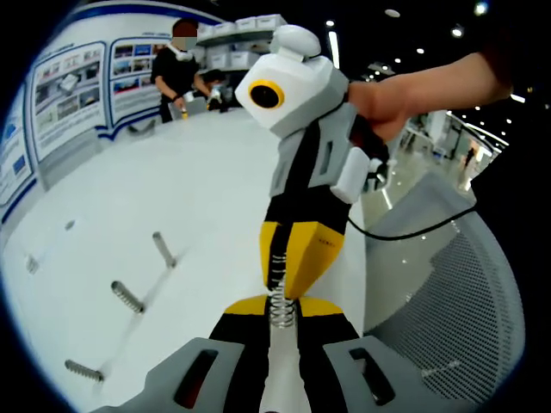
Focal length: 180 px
Taking depth into account, the spot at pixel (432, 175) and the spot at pixel (371, 118) are 17.2 cm apart.
The distance from the camera to the spot at pixel (432, 175) is 20.8 cm.
Out of the spot at pixel (161, 144) and the spot at pixel (256, 200), the one further from the camera is the spot at pixel (161, 144).
Relative to the camera, the spot at pixel (244, 185) sits at a depth of 37.9 cm.
From the look of it, the spot at pixel (261, 118) is 13.5 cm from the camera.
Going straight from the spot at pixel (261, 118) to the spot at pixel (401, 88) covers 14.3 cm.
